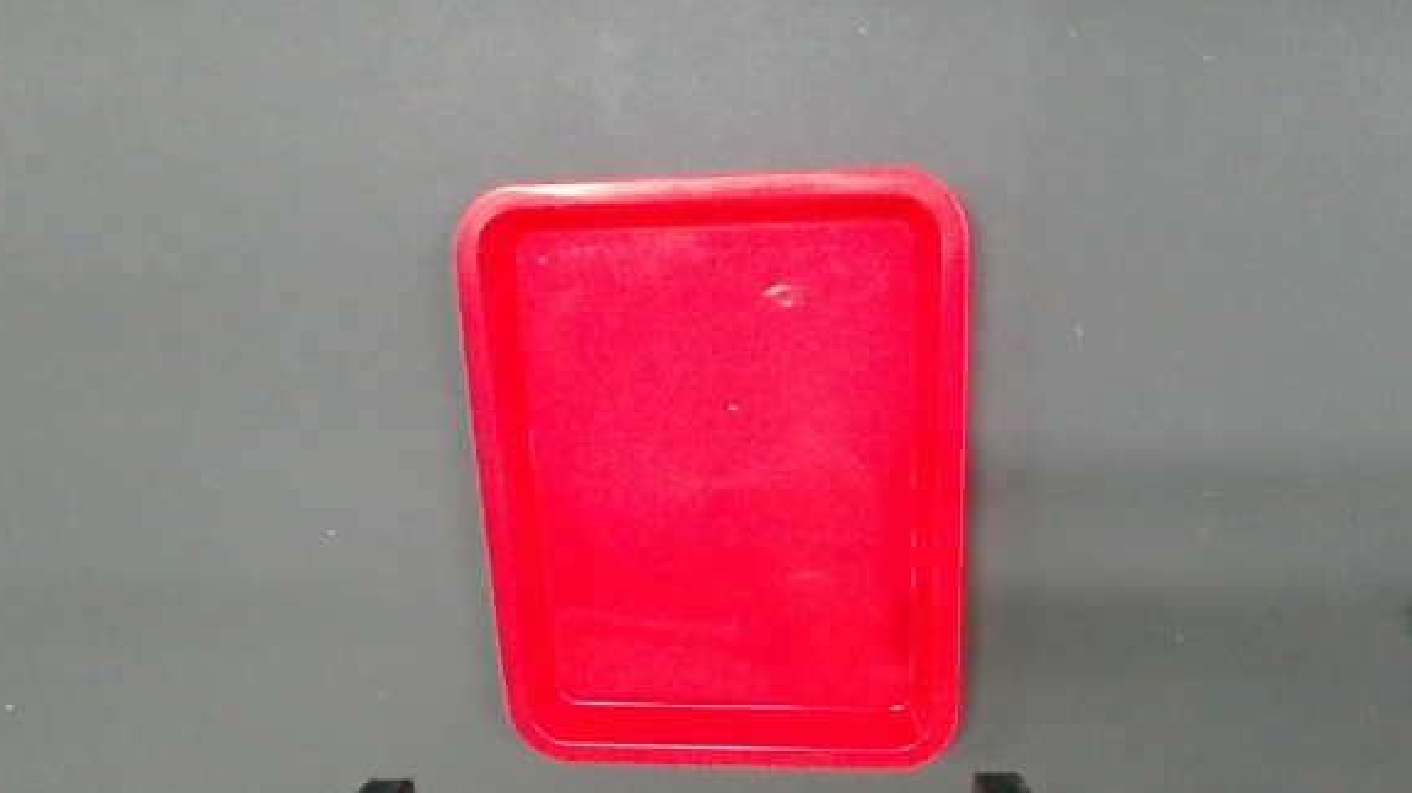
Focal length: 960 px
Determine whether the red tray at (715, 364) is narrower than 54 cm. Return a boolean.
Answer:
True
